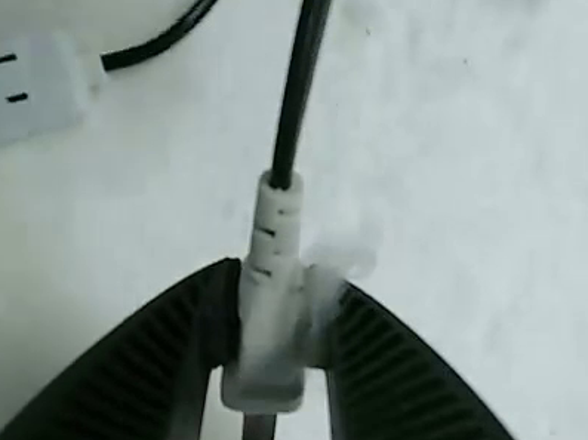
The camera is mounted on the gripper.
Of the black-corded white two-prong plug at (267, 348) and the outlet socket at (0, 89), which is a longer way from the camera? The outlet socket.
Of the spot at pixel (372, 151) and the spot at pixel (280, 227), which is a longer way from the camera? The spot at pixel (372, 151).
Of the spot at pixel (98, 180) and the spot at pixel (254, 405), which is a longer way from the camera? The spot at pixel (98, 180).
Of the spot at pixel (267, 406) and the spot at pixel (363, 233), which is a longer way from the camera? The spot at pixel (363, 233).
From where this photo was taken, how far away is the spot at pixel (288, 147)? (in inches) 4.6 inches.
